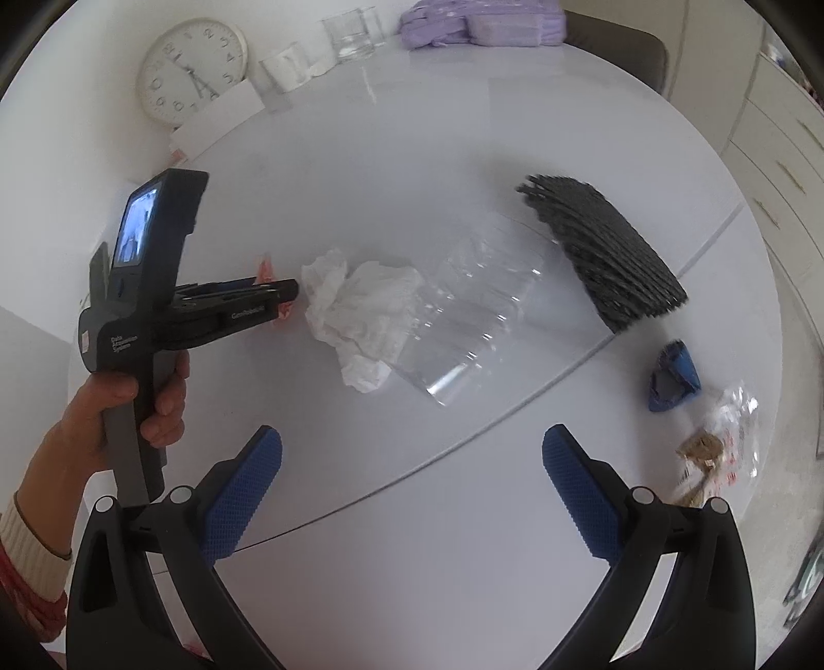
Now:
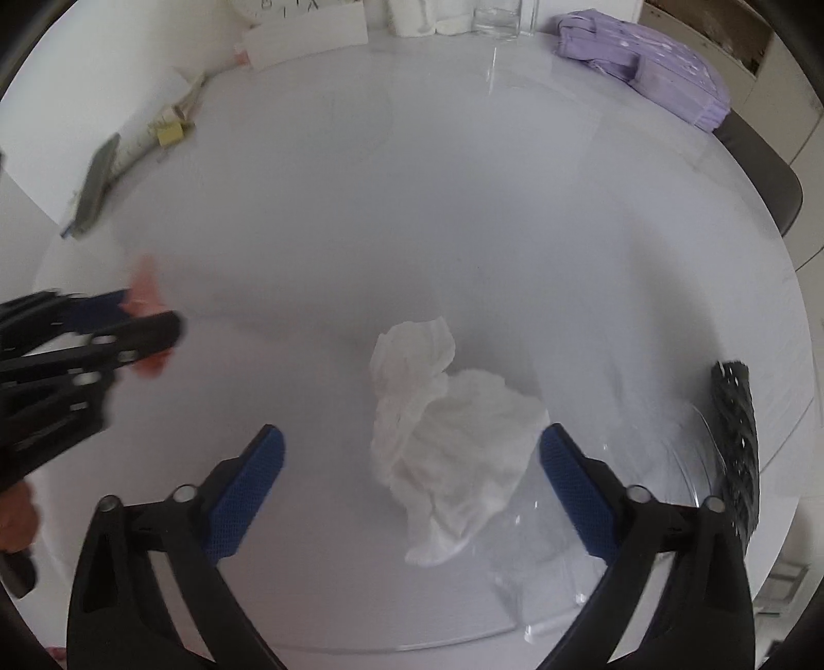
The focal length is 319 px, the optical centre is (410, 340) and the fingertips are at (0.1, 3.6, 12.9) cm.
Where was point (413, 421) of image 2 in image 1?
[330, 302]
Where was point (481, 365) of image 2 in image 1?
[367, 260]
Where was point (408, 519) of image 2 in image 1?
[337, 352]
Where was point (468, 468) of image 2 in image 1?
[365, 312]
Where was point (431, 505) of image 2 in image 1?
[356, 347]
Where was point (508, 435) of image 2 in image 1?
[387, 287]
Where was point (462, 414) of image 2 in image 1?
[357, 286]
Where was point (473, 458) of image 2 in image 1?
[367, 305]
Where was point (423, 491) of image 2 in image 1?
[348, 340]
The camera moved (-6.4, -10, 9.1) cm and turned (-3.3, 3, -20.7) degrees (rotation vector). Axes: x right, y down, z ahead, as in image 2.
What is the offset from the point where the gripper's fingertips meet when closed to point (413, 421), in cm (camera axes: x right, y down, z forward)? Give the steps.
Same point in image 1: (330, 302)
Lens distortion: small
With the camera's turn undone = (330, 302) rotated by (3.3, -3, 20.7) degrees = (334, 253)
Parallax in y = 253 - 421 = -168 px
Pixels from centre = 253 - 340 = -87 px
Depth = (focal length · move down - pixels from centre · move ahead) / parallax = (319 · (-10) - (-87) · 9.1) / (-168) = (-3190 - (-791.7)) / (-168) = -2398.3 / (-168) = 14.3 cm
Right of the camera = (x - centre x) · depth / focal length = (413 - 410) · 14.3 / 319 = 0.1 cm
Down from the camera = (y - centre y) · depth / focal length = (421 - 340) · 14.3 / 319 = 3.6 cm
Offset = (right, down, depth) - fingertips = (0.1, 3.6, 14.3) - (0.1, 3.6, 12.9) = (0.0, 0.0, 1.4) cm
Between the fingers? maybe
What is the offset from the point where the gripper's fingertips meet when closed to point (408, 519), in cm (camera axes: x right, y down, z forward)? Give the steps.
Same point in image 1: (337, 352)
Lens distortion: too large to triangulate
Depth by eye ≈ 13.8 cm
Right of the camera ≈ -0.1 cm
Down from the camera ≈ 8.7 cm
Offset = (right, down, depth) - fingertips = (-0.1, 8.7, 13.8) - (0.1, 3.6, 12.9) = (-0.2, 5.1, 0.9) cm
Between the fingers? no
